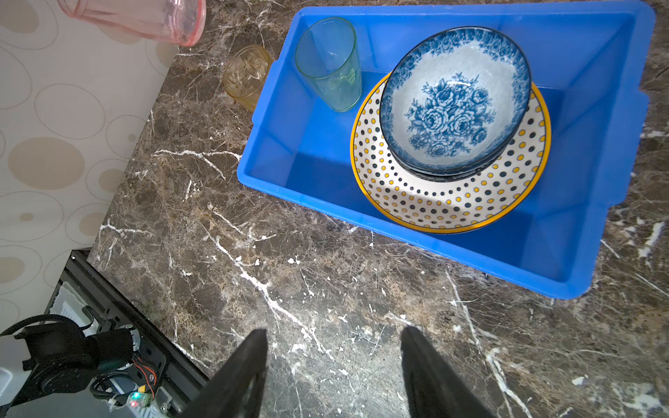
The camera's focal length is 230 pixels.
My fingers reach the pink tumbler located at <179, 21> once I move 14.9 cm to the left, 13.7 cm up and 22.2 cm forward.
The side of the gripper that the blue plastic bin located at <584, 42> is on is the right.
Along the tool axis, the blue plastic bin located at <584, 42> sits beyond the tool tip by 20.7 cm.
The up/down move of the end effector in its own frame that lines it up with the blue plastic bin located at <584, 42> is 11.9 cm up.
